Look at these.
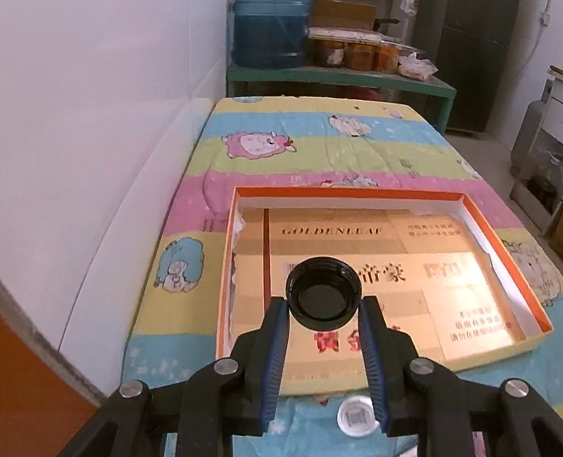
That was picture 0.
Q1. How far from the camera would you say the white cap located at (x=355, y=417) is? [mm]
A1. 197 mm

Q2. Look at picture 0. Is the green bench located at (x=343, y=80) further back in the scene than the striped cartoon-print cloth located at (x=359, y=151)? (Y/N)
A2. Y

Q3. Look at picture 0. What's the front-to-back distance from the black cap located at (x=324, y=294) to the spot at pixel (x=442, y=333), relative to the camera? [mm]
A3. 122 mm

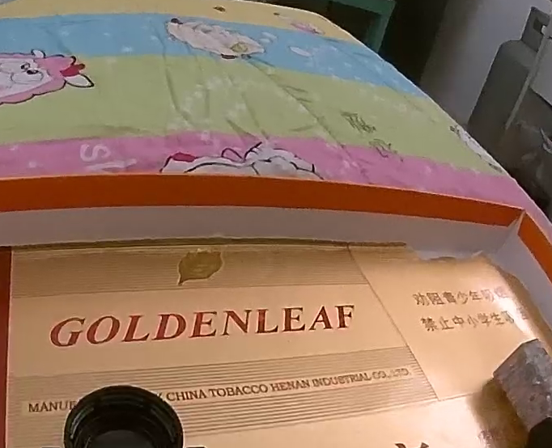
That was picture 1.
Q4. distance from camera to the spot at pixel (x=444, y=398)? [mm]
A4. 172 mm

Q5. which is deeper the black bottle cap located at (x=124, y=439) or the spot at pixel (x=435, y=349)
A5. the spot at pixel (x=435, y=349)

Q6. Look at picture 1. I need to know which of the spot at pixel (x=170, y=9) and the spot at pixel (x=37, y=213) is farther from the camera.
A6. the spot at pixel (x=170, y=9)

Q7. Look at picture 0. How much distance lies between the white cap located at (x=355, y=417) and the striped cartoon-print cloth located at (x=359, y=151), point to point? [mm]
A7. 422 mm

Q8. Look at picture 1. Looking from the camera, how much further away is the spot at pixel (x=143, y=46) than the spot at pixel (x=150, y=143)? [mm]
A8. 119 mm

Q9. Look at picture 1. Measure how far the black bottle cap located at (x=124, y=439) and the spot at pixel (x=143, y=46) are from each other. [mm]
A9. 332 mm

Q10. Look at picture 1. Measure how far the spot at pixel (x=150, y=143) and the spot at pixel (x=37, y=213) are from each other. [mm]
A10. 100 mm

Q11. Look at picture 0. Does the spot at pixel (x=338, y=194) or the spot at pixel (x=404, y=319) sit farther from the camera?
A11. the spot at pixel (x=338, y=194)

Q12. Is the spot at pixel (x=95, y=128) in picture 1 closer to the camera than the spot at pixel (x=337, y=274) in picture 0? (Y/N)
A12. N

